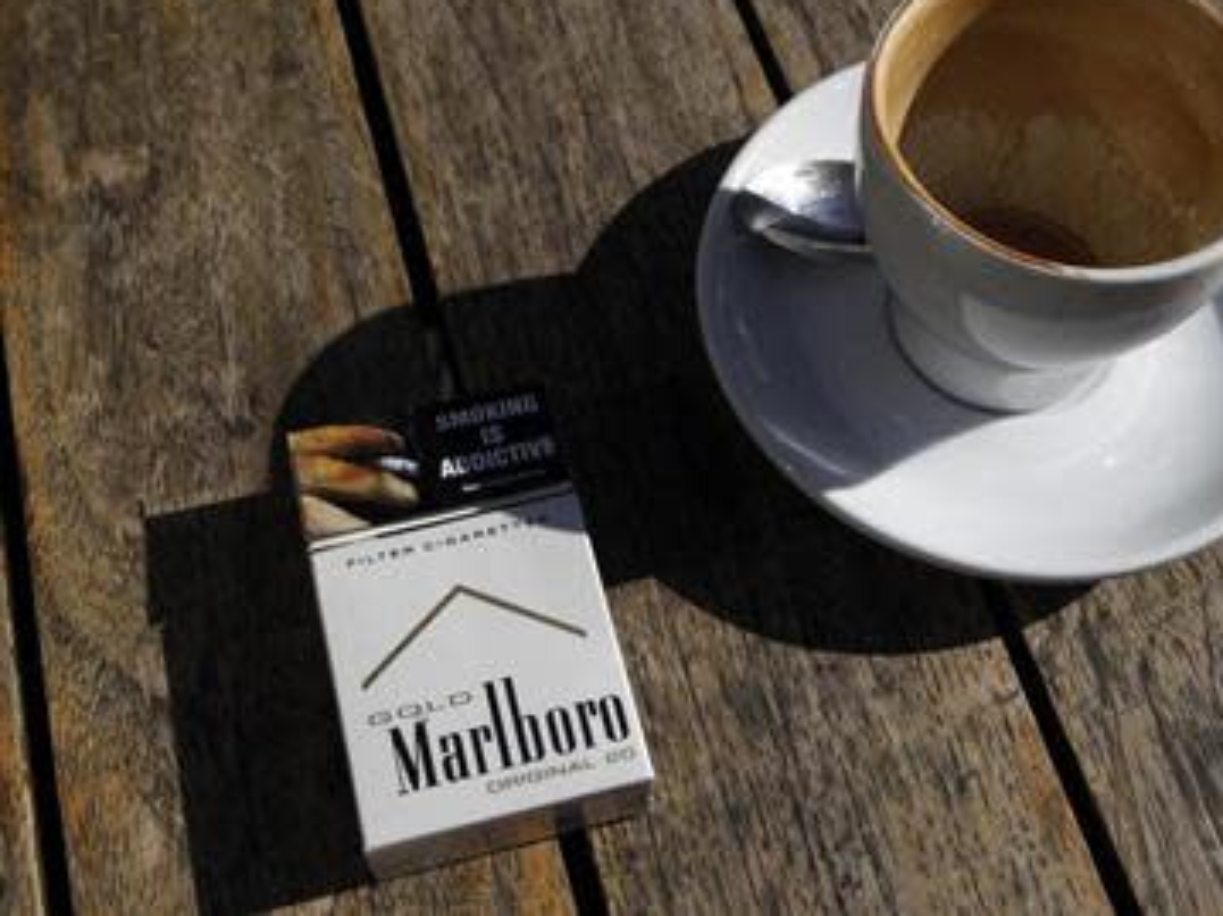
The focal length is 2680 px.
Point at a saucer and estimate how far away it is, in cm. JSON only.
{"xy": [1006, 468], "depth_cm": 59.4}
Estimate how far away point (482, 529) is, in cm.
56.6
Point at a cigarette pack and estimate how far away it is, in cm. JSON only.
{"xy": [465, 631], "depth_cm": 55.3}
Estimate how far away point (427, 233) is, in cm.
63.6
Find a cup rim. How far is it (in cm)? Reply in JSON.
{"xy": [1030, 257], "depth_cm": 55.3}
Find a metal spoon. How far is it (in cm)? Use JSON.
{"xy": [805, 209], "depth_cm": 61.2}
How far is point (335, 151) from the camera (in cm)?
64.6
